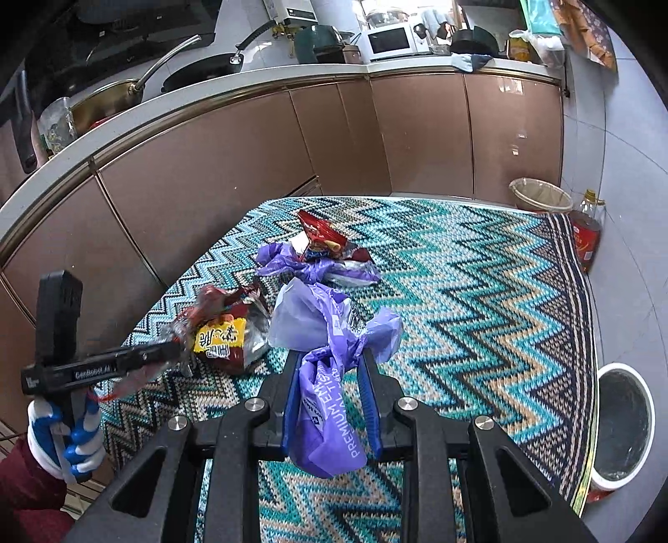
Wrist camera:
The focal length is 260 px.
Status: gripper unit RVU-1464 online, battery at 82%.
State how much farther from the camera the spot at column 154, row 399 is than the purple bag at column 329, row 409. No need to be exact. Tell me briefly.
Close to 14 cm.
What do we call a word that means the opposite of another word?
A word with the opposite meaning is called an antonym.
How much distance separates the camera from the spot at column 209, row 149? No need to be exact. Tell me briefly.
Depth: 46 cm.
I want to know how far the spot at column 519, row 392 is from the camera. No need to be exact. Answer in a sentence.
The camera is 15 cm from the spot at column 519, row 392.
Need to know how much deeper the spot at column 437, row 250 is than the spot at column 203, row 441. No need to be exact. Tell me briefly.
Just about 22 cm.
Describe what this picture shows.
A gripper's jaws are at a crumpled plastic wrapper on a zigzag-patterned cloth, with more wrappers nearby and a curved kitchen counter behind.
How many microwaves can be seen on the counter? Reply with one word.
One
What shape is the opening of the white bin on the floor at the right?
The opening of the bin is round.
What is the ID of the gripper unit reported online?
It is RVU-1464.
